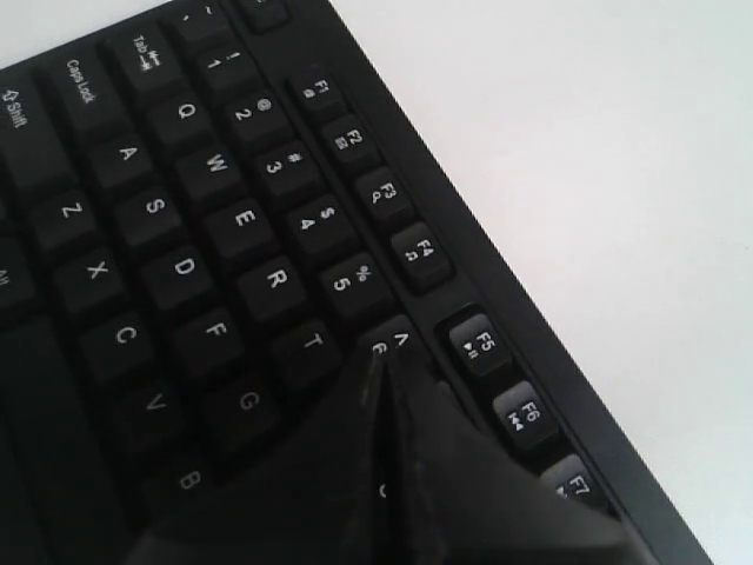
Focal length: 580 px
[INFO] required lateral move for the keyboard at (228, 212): left
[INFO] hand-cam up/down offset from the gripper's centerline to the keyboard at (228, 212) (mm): up by 31
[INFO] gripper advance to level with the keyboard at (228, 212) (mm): 49
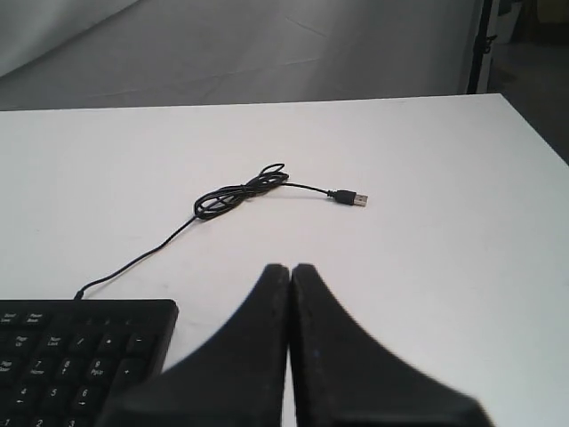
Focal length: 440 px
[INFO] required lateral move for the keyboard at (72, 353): left
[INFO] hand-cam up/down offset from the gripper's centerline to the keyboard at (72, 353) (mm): down by 114
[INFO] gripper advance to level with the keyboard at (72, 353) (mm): 125
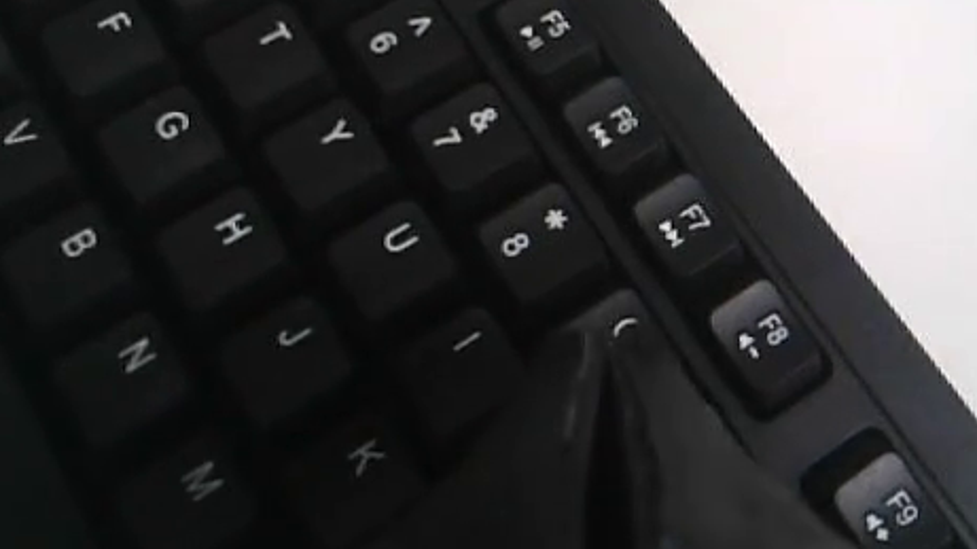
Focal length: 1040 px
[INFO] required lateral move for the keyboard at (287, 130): left
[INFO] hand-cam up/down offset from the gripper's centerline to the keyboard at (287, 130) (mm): up by 25
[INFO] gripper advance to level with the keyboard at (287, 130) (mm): 48
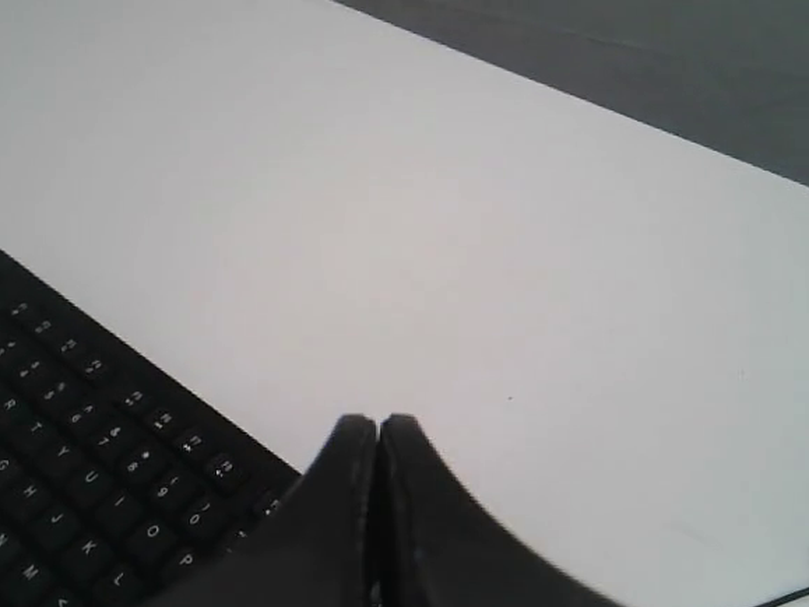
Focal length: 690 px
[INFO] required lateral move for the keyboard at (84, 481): left
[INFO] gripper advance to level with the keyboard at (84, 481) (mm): 147
